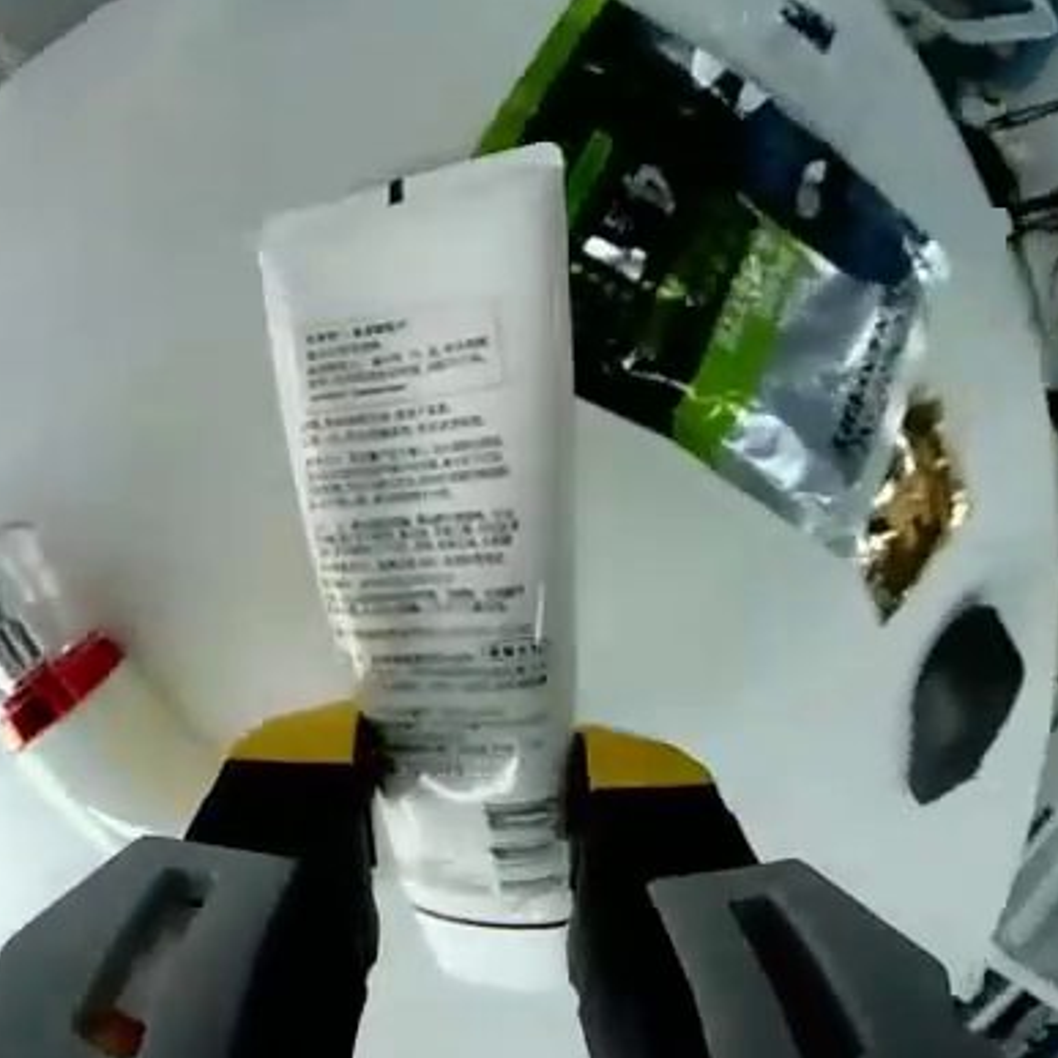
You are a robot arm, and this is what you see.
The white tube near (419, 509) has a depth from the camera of 8.9 centimetres.
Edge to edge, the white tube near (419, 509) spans 4.3 centimetres.
